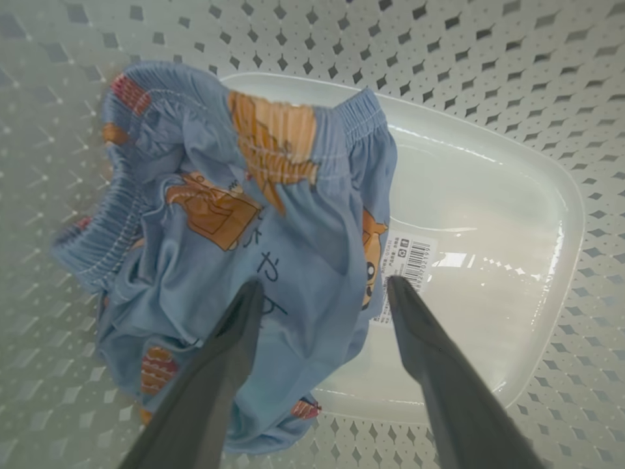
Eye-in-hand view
Q1. Along the viewing direction, how far away is the surface at x=76, y=127?
[A] 0.118 metres
[B] 0.069 metres
A1. A

Q2. camera to the clothes at pixel x=215, y=195 distance pls
[A] 0.237 metres
[B] 0.140 metres
A2. B

Q3. So how far is the surface at x=312, y=369 from the clothes at pixel x=215, y=195?
[A] 0.083 metres
[B] 0.172 metres
A3. A

Q4. Distance of the surface at x=129, y=326 from the lens?
[A] 0.061 metres
[B] 0.029 metres
[C] 0.014 metres
[D] 0.129 metres
A4. D

Q5. Less than 0.09 metres between the lens and the surface at x=592, y=256?
[A] Yes
[B] No
A5. B

Q6. dist the surface at x=129, y=326 to the surface at x=166, y=318?
[A] 0.032 metres
[B] 0.017 metres
A6. B

Q7. Looking at this photo, what's the depth of the surface at x=312, y=369?
[A] 0.063 metres
[B] 0.114 metres
A7. B

Q8. More than 0.097 metres between the camera and the surface at x=166, y=318?
[A] Yes
[B] No
A8. A

